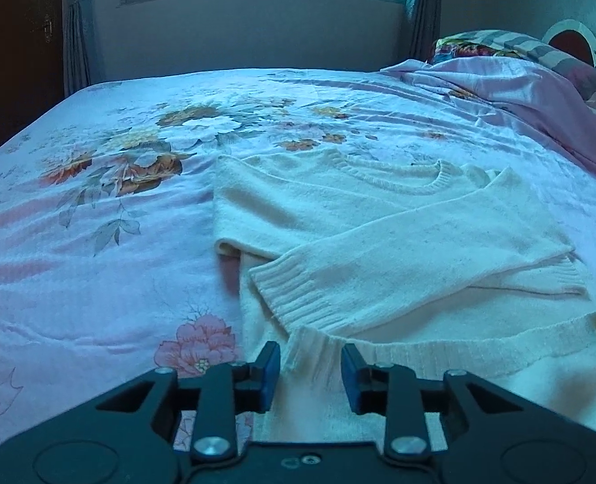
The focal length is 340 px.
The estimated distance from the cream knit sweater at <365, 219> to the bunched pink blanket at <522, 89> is 30 in.
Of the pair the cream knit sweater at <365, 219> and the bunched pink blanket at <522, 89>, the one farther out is the bunched pink blanket.
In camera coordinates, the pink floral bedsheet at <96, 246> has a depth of 11 in.
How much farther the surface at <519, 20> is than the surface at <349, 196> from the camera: 34 in.
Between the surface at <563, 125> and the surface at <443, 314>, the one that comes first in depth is the surface at <443, 314>.
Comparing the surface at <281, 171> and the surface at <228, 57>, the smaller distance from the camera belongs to the surface at <281, 171>.
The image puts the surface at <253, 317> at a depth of 8 in.
